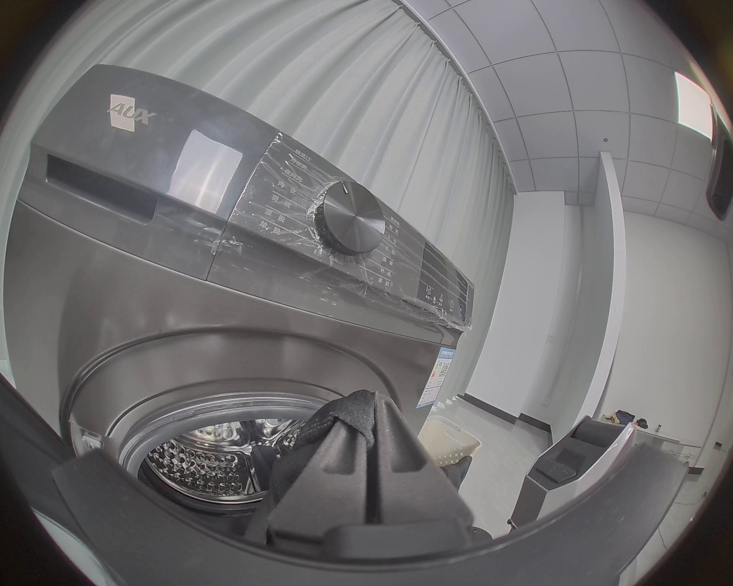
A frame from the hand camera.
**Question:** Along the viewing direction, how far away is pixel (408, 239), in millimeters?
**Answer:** 215

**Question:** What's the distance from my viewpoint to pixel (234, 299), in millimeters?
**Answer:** 119

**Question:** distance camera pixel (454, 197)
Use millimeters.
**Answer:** 1206

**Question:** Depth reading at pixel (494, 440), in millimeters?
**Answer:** 1245

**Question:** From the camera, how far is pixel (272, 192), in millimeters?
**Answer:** 119

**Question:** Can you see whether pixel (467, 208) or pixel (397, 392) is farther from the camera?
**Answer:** pixel (467, 208)

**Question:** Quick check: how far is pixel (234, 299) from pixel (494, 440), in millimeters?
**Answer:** 2056

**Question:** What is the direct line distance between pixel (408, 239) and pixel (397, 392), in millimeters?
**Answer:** 201

